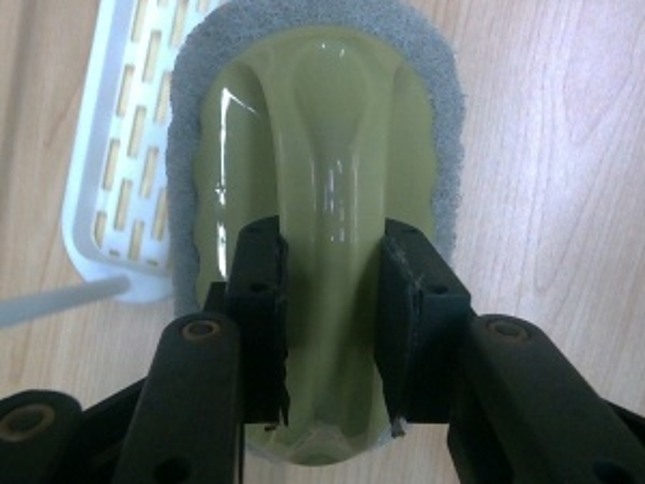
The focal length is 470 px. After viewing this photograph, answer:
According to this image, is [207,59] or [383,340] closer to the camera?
[383,340]

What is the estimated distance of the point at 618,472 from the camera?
0.05 m

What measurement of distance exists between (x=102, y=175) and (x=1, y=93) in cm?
7.3

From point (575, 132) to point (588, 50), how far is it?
3.1 cm

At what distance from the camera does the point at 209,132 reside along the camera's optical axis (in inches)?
4.42

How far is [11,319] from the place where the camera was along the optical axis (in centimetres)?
12.5

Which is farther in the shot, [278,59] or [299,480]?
[299,480]

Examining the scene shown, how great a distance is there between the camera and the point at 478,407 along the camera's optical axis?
7.1 cm

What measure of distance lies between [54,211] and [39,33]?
3.27 inches

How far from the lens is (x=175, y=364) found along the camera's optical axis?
2.50 inches

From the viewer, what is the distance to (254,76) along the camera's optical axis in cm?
10.1

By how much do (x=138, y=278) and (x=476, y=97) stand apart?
0.15 m

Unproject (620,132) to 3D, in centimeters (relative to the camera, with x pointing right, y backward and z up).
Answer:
(11.3, -18.7, 4.2)

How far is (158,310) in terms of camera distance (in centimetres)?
21.0

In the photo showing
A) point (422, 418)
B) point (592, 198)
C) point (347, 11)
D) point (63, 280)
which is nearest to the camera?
point (422, 418)

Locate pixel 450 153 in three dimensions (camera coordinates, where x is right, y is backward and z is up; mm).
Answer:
(37, -140, 26)

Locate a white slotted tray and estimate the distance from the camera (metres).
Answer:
[123,115], 0.193 metres

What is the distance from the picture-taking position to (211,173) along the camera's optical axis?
0.378ft
